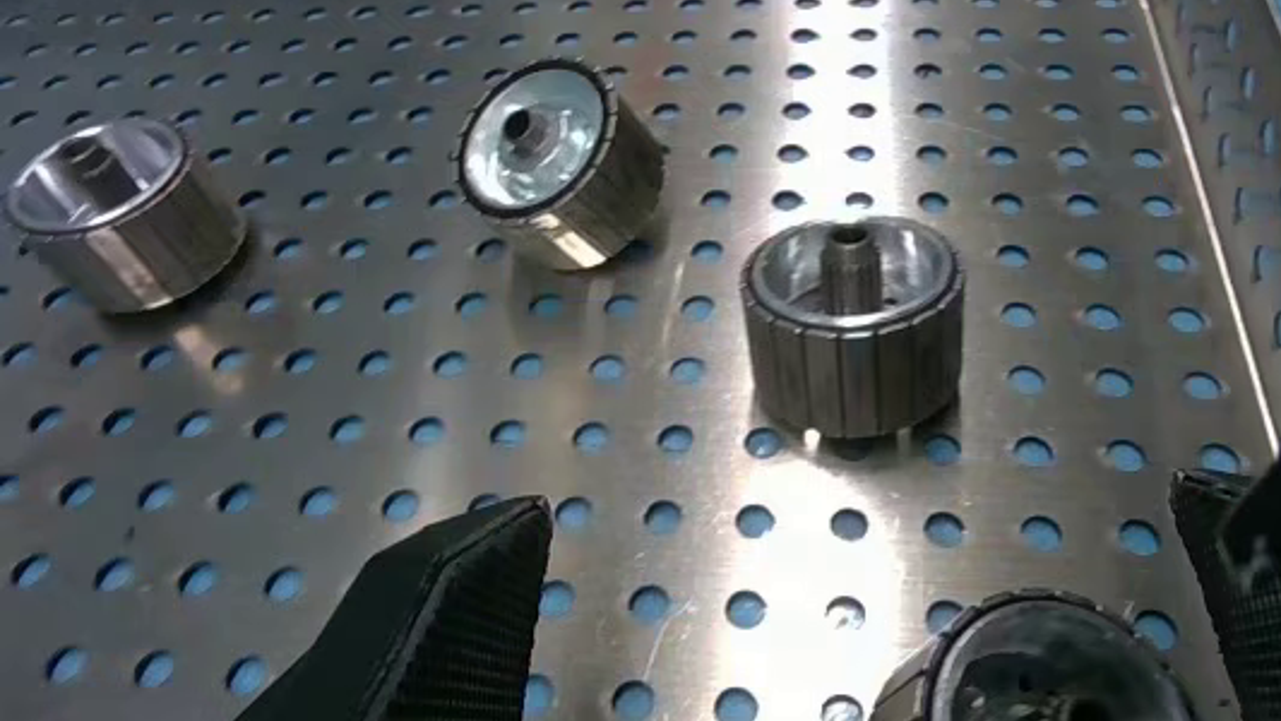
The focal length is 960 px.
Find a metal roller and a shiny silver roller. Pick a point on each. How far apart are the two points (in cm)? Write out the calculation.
Metal roller: at (851, 306), depth ≈ 15.1 cm
Shiny silver roller: at (121, 210), depth ≈ 18.1 cm
Gap in the image plane ≈ 13.9 cm
Depth gap = 18.1 - 15.1 = 3.0 cm
Total distance = √(gap in the image plane² + depth gap²) = √(13.9² + 3.0²) = 14.2 cm
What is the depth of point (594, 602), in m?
0.15
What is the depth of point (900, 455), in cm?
16.0
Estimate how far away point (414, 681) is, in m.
0.07
